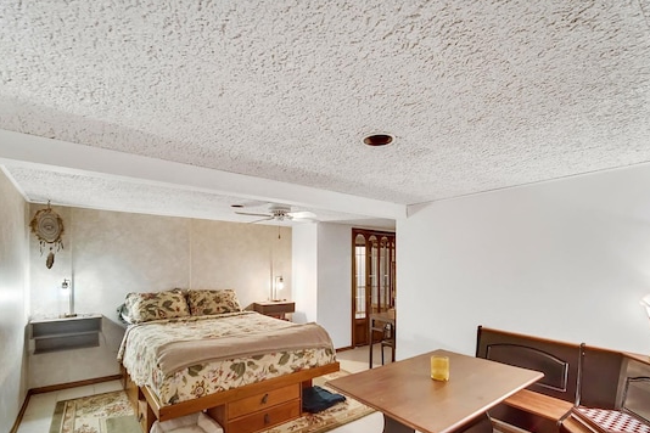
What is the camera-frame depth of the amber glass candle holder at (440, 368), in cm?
195.4
